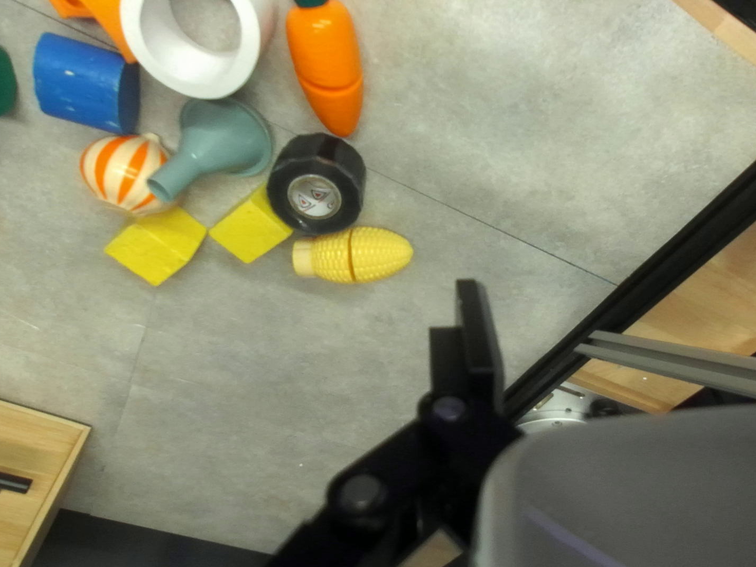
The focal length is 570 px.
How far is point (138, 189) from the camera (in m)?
0.314
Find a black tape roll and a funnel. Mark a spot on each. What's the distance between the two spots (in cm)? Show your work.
Black tape roll: at (318, 173), depth ≈ 32.2 cm
Funnel: at (226, 145), depth ≈ 32.3 cm
Offset across the image ≈ 5.5 cm
Depth offset = 32.3 - 32.2 = 0.1 cm
Total distance = √(offset across the image² + depth offset²) = √(5.5² + 0.1²) = 5.5 cm
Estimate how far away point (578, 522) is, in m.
0.069
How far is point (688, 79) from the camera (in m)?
0.311
